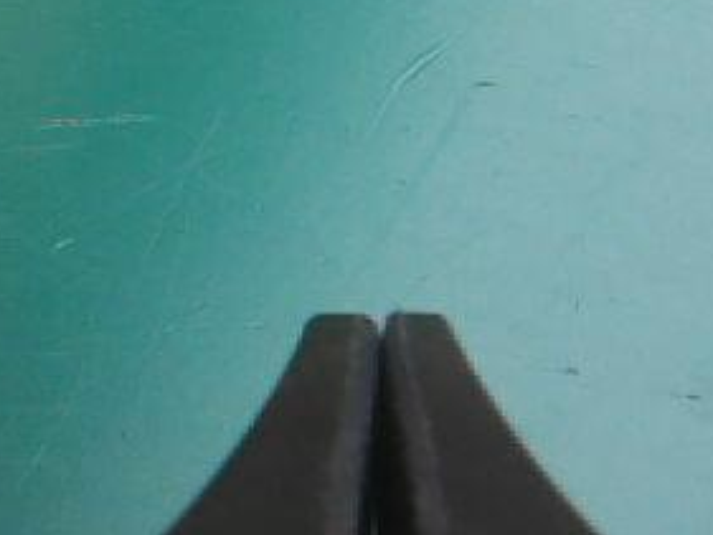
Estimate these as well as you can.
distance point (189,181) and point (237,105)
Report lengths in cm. approx 2 centimeters
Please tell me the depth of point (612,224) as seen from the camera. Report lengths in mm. Its depth is about 222 millimeters.
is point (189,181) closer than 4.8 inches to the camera No.
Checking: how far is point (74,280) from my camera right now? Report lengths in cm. Maybe 22 centimeters.
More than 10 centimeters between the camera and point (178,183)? Yes.
